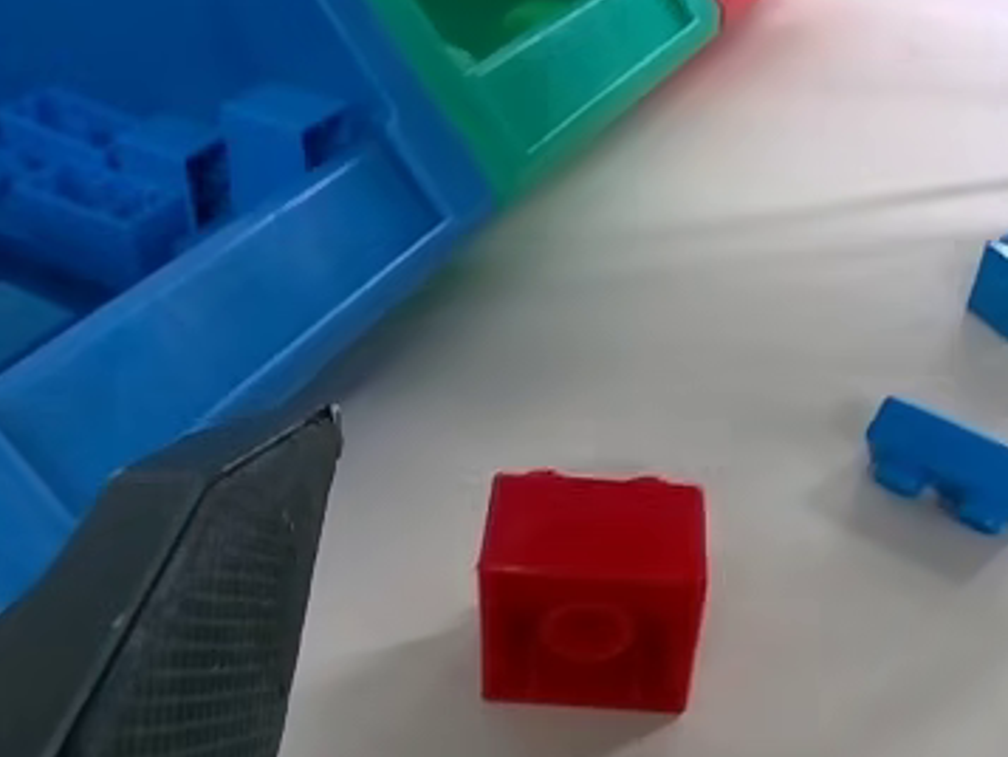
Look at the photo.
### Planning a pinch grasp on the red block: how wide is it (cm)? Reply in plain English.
Maybe 3.1 centimetres.

